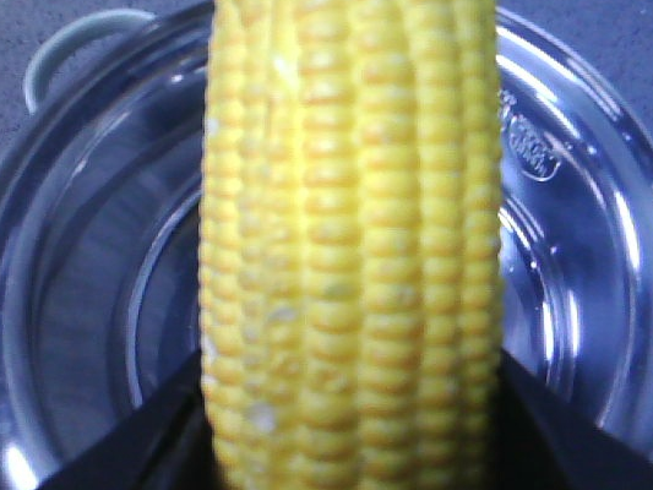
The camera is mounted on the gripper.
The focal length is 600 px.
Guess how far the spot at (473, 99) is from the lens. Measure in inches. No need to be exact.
3
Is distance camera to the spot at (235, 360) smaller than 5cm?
no
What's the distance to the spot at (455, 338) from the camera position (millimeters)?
86
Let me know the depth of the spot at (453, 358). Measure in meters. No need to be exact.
0.09
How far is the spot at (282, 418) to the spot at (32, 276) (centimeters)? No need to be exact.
16
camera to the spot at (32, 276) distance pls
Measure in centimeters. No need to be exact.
21
